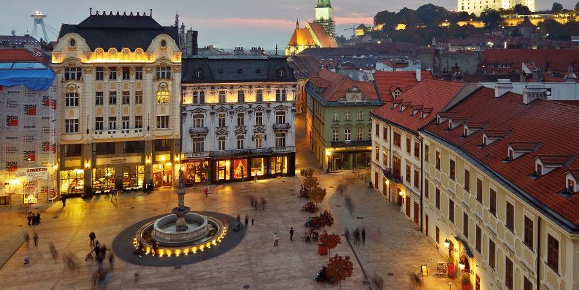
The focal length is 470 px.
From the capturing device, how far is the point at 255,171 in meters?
63.9

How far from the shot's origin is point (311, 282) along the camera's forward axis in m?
33.4

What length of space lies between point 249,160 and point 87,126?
20.5 metres

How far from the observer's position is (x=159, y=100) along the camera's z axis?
5897 cm

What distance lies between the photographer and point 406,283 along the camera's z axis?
3312 centimetres

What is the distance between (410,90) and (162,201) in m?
32.2

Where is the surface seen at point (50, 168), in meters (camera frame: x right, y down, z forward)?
(-26.82, 2.64, 52.94)

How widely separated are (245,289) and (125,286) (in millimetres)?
8427

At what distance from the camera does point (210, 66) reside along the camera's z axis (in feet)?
202

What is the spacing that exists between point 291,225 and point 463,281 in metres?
18.0

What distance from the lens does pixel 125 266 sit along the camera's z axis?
36.3m

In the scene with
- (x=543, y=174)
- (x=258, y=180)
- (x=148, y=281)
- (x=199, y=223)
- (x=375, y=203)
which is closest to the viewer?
(x=543, y=174)

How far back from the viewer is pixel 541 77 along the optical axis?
2557 inches

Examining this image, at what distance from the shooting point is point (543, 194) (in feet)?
73.4

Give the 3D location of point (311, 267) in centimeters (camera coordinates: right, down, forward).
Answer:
(169, 933, 3591)

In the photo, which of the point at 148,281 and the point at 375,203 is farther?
the point at 375,203

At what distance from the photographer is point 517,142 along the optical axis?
28406 mm

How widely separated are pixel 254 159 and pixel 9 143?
28.5 m

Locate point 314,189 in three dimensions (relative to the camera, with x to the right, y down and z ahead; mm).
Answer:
(2524, 4490, 48062)

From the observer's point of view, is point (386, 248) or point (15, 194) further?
point (15, 194)

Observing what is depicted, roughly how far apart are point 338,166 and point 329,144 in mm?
3665

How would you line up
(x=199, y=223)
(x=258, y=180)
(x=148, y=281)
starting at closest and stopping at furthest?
(x=148, y=281) → (x=199, y=223) → (x=258, y=180)

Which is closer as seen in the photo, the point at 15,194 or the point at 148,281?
the point at 148,281
